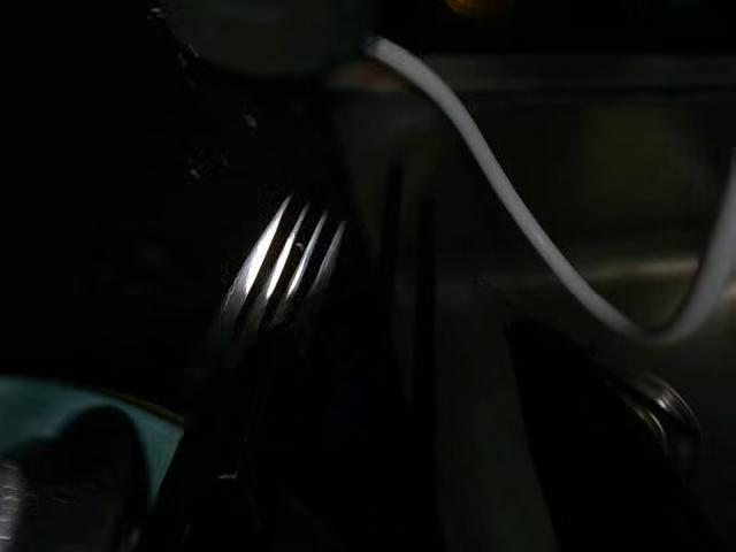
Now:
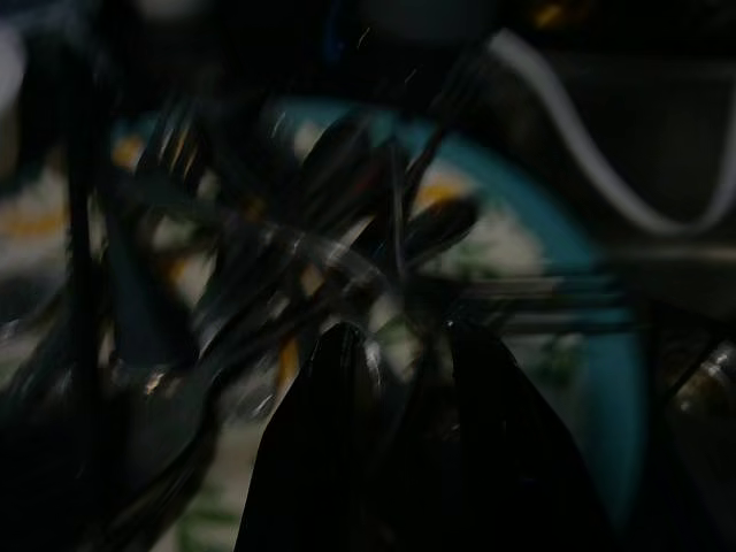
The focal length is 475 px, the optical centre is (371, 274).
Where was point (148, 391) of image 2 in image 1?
out of view
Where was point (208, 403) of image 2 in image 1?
out of view
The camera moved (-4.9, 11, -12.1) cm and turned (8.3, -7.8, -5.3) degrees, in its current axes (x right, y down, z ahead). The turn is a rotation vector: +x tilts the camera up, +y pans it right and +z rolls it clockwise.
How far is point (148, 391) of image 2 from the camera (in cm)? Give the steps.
In image 1: out of view, so can't triangulate
Depth ≈ 11.6 cm
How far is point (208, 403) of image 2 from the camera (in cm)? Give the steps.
In image 1: out of view, so can't triangulate
Depth ≈ 11.4 cm
